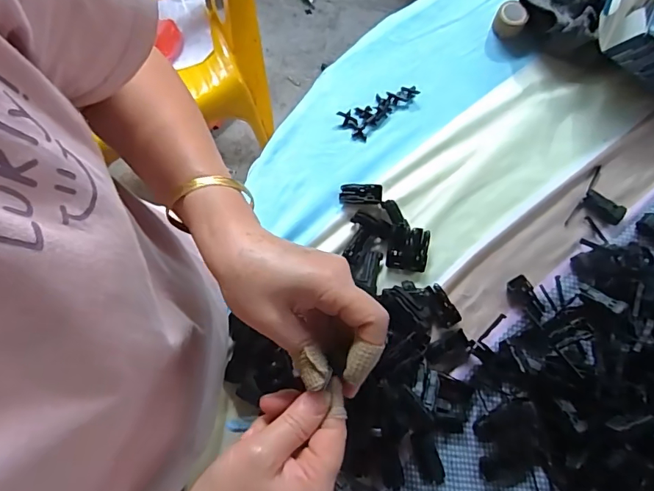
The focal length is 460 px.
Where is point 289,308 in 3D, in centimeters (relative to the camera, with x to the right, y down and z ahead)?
(-2.1, 3.6, 26.7)

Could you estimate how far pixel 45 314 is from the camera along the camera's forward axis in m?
0.189

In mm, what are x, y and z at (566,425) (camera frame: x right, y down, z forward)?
(228, 172, 441)

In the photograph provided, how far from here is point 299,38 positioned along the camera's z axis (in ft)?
5.297

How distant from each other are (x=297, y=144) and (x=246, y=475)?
15.32 inches

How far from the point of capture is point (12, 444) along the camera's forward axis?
0.181 meters

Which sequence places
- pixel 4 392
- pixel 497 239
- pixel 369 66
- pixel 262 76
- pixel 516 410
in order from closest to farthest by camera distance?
1. pixel 4 392
2. pixel 516 410
3. pixel 497 239
4. pixel 369 66
5. pixel 262 76

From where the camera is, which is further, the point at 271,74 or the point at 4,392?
the point at 271,74

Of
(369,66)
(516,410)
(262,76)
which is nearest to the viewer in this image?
(516,410)

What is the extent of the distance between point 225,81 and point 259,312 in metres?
0.929

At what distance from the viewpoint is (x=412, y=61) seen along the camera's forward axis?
57.9 cm

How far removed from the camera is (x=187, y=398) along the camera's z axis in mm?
323

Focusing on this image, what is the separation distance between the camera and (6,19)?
191 millimetres

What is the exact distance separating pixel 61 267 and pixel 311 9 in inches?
66.33

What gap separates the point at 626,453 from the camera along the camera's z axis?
0.405 metres

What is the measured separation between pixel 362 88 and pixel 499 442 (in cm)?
42.5

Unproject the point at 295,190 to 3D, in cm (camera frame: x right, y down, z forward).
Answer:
(-3.6, -6.4, 53.7)

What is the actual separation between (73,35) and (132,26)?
0.144 ft

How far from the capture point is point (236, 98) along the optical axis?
1.088 metres

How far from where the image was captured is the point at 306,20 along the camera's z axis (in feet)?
5.344

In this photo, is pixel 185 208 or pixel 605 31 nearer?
pixel 185 208

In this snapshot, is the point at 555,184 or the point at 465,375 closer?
the point at 465,375

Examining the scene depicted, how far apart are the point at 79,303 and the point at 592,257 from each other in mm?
510
